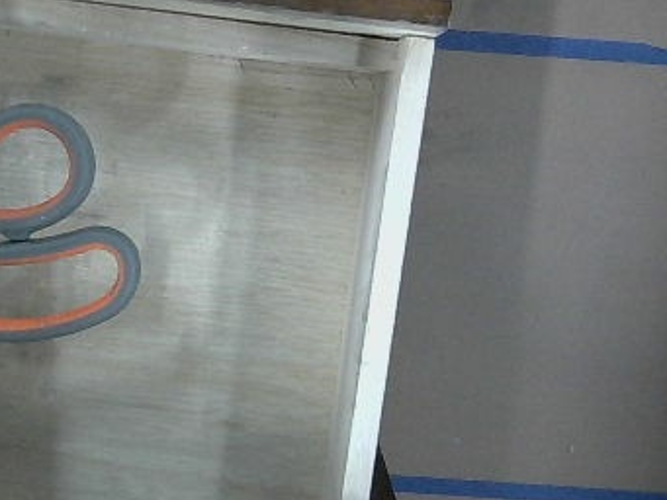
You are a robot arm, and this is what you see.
The depth of the spot at (333, 192) is 35.0 centimeters.
The estimated depth of the spot at (34, 18) from the camera is 29.0 centimeters.
The spot at (548, 342) has a depth from the camera of 49.6 centimeters.
From the lens, the spot at (63, 69) is about 33.6 centimeters away.
As for the spot at (501, 243) and the spot at (419, 86), the farther away is the spot at (501, 243).
From the viewpoint of this photo, the spot at (177, 133) is 34.3 centimeters away.
The straight-line distance between the spot at (333, 192) and the spot at (177, 133) is 6.5 centimeters.
